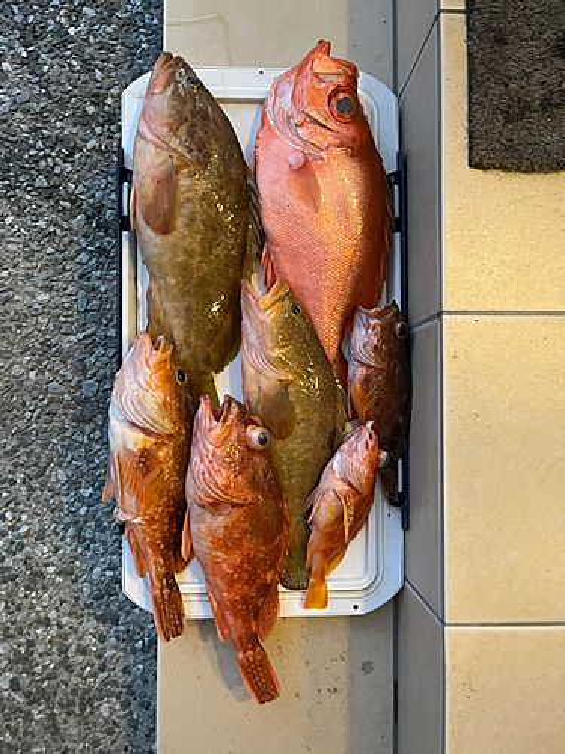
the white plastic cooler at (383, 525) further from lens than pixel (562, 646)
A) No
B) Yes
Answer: B
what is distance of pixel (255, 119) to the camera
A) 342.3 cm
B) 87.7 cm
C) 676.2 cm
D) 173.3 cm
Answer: B
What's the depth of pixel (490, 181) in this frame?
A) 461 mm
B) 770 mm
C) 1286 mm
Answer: B
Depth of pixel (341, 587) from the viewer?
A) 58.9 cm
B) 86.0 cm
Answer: B
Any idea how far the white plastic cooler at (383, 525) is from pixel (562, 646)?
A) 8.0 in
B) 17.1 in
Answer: A
